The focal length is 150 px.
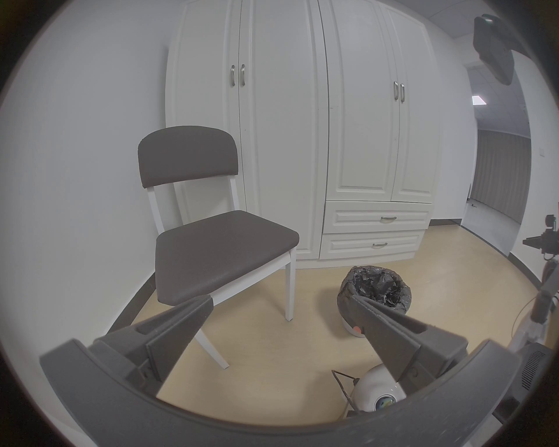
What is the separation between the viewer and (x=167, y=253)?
1.136 ft

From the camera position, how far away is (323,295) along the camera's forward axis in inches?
28.86

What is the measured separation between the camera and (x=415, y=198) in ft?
2.34

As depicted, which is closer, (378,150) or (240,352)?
(240,352)

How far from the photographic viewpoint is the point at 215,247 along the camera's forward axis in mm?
375

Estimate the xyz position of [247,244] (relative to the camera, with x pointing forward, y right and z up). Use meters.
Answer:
(0.393, -0.085, -0.055)

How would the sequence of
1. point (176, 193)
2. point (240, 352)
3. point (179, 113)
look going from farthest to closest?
point (176, 193) → point (179, 113) → point (240, 352)

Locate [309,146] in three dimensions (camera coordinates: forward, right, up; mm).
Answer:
(630, 136, 352)

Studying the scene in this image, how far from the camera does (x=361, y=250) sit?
0.86 meters

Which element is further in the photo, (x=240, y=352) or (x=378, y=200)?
(x=378, y=200)

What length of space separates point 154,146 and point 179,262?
40.5 centimetres

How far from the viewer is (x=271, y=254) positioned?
0.36 m

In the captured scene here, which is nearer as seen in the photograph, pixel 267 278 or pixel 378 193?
pixel 378 193

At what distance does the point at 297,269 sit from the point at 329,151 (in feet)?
2.32

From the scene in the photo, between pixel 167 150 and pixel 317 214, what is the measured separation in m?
0.71

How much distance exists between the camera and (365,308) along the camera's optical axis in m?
0.07

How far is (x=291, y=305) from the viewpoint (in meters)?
0.56

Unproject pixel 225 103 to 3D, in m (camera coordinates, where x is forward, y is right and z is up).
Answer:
(0.547, -0.241, 0.543)

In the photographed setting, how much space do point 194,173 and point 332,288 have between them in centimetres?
86.1

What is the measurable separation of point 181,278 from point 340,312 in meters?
0.54

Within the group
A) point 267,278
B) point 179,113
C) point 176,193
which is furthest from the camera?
point 267,278

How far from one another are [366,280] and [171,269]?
675 millimetres

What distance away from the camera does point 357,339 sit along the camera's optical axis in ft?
1.61
